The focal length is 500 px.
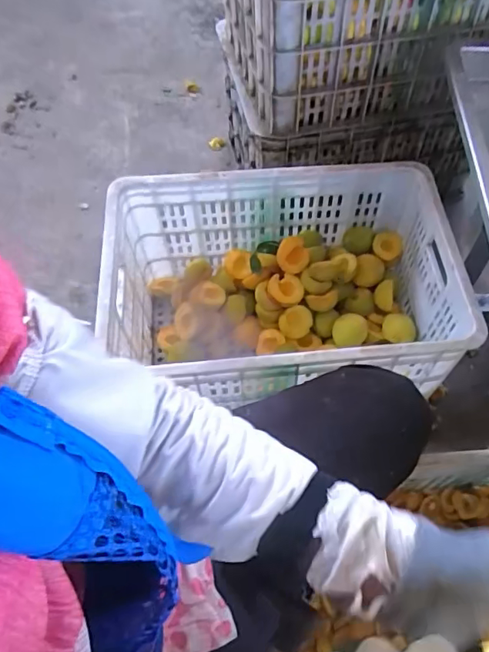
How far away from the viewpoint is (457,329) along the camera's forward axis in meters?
0.73

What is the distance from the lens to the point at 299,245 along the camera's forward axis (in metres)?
0.92

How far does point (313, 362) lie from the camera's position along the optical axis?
66.2 centimetres

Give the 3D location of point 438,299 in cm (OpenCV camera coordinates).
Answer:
(31.5, -4.4, 78.8)

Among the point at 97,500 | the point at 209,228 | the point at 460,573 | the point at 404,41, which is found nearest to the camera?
the point at 97,500

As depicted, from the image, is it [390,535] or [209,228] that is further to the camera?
[209,228]

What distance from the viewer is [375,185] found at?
86.8 centimetres

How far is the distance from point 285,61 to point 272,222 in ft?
0.87

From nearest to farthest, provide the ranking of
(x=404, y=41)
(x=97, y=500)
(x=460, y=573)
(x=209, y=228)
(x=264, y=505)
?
1. (x=97, y=500)
2. (x=460, y=573)
3. (x=264, y=505)
4. (x=404, y=41)
5. (x=209, y=228)

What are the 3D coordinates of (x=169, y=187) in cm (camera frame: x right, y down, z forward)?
(-11.9, -22.8, 84.2)

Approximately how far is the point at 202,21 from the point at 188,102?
1.669 feet

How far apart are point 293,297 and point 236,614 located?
1.853ft

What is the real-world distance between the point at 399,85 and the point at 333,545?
0.80 metres

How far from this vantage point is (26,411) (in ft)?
0.66

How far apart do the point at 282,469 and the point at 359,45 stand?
0.71 meters

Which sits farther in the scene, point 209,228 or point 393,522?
point 209,228

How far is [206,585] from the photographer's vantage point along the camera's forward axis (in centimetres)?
43.5

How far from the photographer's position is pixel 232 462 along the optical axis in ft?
1.07

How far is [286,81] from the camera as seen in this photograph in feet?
2.62

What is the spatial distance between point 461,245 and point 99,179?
84.0 centimetres

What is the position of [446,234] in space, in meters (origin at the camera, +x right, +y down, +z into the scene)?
(0.309, -0.140, 0.742)

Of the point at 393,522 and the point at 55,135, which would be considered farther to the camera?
the point at 55,135

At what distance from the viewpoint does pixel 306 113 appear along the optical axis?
2.871 ft
